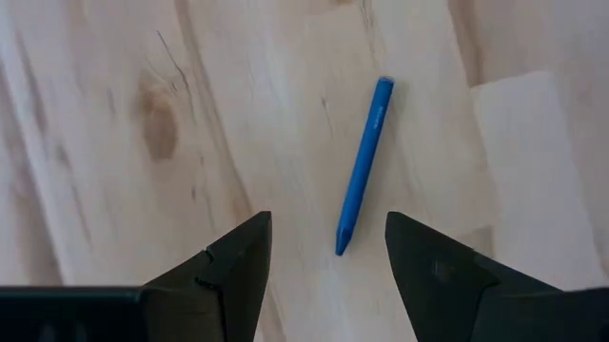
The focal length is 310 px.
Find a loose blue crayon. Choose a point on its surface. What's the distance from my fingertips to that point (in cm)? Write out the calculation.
Where the fingertips would meet: at (335, 227), depth ≈ 11.0 cm
Loose blue crayon: at (363, 163), depth ≈ 15.1 cm
Forward = object depth - fingertip depth = 15.1 - 11.0 = 4.1 cm
Right of the fingertips ≈ 1.8 cm
Down from the fingertips ≈ -2.4 cm
Straight-line distance = √(forward² + right² + down²) = √(4.1² + 1.8² + (-2.4)²) = 5.1 cm
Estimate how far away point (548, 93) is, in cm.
15.8
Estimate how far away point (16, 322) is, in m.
0.035
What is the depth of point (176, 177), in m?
0.155
